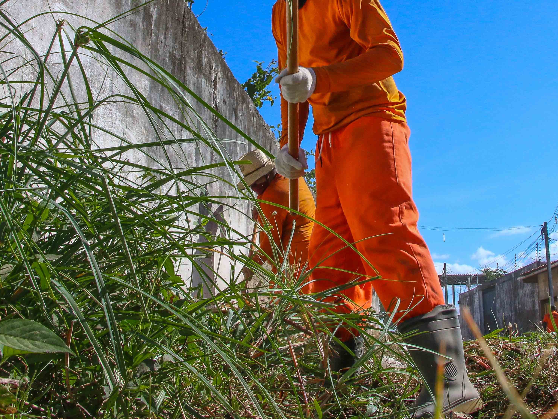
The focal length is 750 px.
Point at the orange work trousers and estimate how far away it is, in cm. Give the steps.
Pixel: (369, 223)
Opposite edges: (355, 120), (396, 321)
Apparent span = sqrt((396 - 355)^2 + (321 - 120)^2) = 205 px
True span ≈ 69.2 cm
Distance = focal length * true span / apparent span = 750 * 69.2 / 205 = 253.2 cm
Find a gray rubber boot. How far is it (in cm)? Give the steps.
Pixel: (431, 357)
Opposite edges: (429, 312), (450, 411)
Apparent span = sqrt((450 - 429)^2 + (411 - 312)^2) = 101 px
True span ≈ 30.0 cm
Distance = focal length * true span / apparent span = 750 * 30.0 / 101 = 222.8 cm
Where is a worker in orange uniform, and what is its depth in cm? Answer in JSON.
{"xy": [358, 164], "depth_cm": 259.4}
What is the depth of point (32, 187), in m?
1.580
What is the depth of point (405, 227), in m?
2.422
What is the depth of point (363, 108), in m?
2.718
